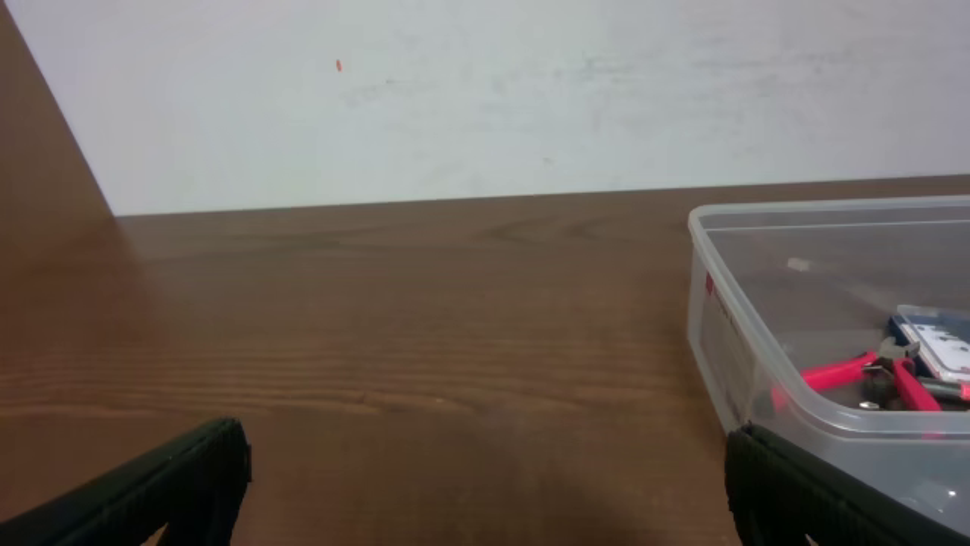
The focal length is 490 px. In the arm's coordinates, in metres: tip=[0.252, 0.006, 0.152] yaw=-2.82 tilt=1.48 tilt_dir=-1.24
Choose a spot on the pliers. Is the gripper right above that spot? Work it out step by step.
Pliers: pixel (846, 369)
Spot straight below the gripper: below the picture
Offset right in the picture: about 0.212 m
Offset up in the picture: about 0.164 m
Picture right, in the arm's axes = (cos(yaw), sin(yaw)) = (cos(-2.82), sin(-2.82)) = (-0.949, -0.316)
Picture up, in the arm's axes = (-sin(yaw), cos(yaw)) = (0.316, -0.949)
Move = offset right * picture right + offset up * picture up = 0.212 * (-0.949, -0.316) + 0.164 * (0.316, -0.949) = (-0.149, -0.223) m
Target = tip + move = (0.252, 0.006) + (-0.149, -0.223) = (0.103, -0.217) m
Length of the move = sqrt((-0.149)^2 + (-0.223)^2) = 0.268 m
Lined up (within 0.02 m)? 0.268 >= 0.02, so no
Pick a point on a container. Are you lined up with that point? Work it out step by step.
Container: pixel (820, 216)
Spot straight below the gripper: below the picture
Offset right in the picture: about 0.209 m
Offset up in the picture: about 0.226 m
Picture right, in the arm's axes = (cos(yaw), sin(yaw)) = (cos(-2.82), sin(-2.82)) = (-0.949, -0.316)
Picture up, in the arm's axes = (-sin(yaw), cos(yaw)) = (0.316, -0.949)
Move = offset right * picture right + offset up * picture up = 0.209 * (-0.949, -0.316) + 0.226 * (0.316, -0.949) = (-0.127, -0.281) m
Target = tip + move = (0.252, 0.006) + (-0.127, -0.281) = (0.125, -0.275) m
Length of the move = sqrt((-0.127)^2 + (-0.281)^2) = 0.308 m
Lined up (within 0.02 m)? 0.308 >= 0.02, so no
